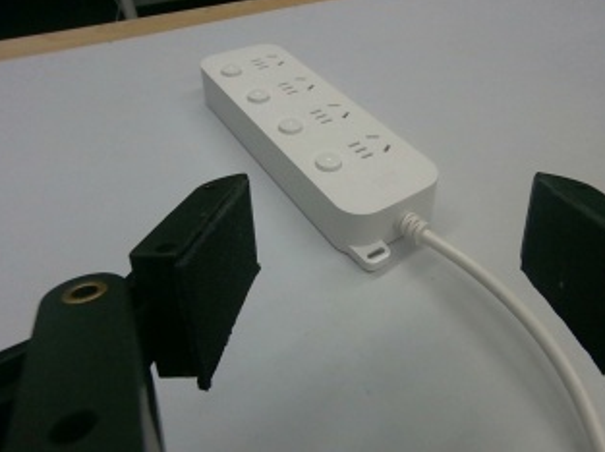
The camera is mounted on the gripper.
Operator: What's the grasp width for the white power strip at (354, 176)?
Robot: Maybe 7.5cm.
